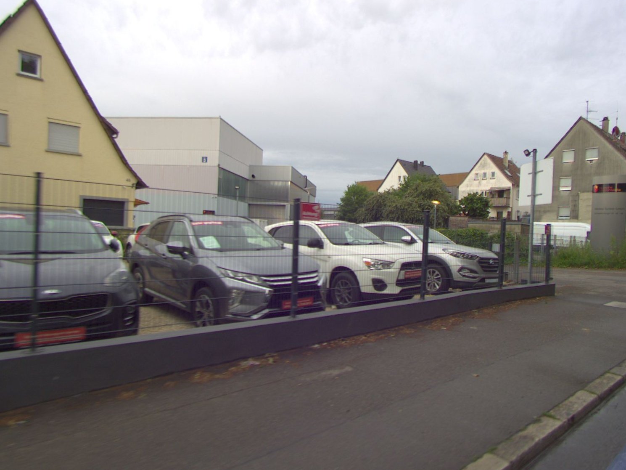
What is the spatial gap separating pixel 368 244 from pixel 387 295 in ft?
3.69

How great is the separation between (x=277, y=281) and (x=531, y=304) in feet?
17.9

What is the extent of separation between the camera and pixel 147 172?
4349 cm

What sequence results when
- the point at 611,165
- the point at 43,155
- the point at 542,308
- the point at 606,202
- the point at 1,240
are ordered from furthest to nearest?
the point at 611,165
the point at 606,202
the point at 43,155
the point at 542,308
the point at 1,240

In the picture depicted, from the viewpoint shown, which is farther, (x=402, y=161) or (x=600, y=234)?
(x=402, y=161)

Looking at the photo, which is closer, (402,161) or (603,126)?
(603,126)

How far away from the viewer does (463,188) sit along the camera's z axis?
207 feet

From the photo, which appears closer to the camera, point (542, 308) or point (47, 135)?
point (542, 308)

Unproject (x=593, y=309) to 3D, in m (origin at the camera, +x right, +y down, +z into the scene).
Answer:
(5.10, 1.31, 7.63)

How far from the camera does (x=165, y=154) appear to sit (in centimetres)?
4315

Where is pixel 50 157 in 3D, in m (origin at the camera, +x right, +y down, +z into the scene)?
(-11.18, -3.18, 17.69)

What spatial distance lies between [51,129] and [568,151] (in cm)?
4516

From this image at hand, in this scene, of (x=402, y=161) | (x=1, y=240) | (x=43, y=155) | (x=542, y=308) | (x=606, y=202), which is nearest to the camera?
(x=1, y=240)

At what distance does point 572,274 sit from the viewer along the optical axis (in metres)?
14.4

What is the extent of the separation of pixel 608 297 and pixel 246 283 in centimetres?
857

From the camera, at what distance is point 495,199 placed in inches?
2283

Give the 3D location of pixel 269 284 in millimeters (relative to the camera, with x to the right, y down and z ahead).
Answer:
(-518, 572, 4992)

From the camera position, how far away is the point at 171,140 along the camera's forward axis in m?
43.1

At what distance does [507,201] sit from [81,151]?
52994mm

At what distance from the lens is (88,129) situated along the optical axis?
18.6 meters

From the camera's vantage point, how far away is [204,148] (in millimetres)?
42574

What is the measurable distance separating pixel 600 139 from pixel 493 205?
1220cm

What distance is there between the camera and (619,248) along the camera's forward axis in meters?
18.4
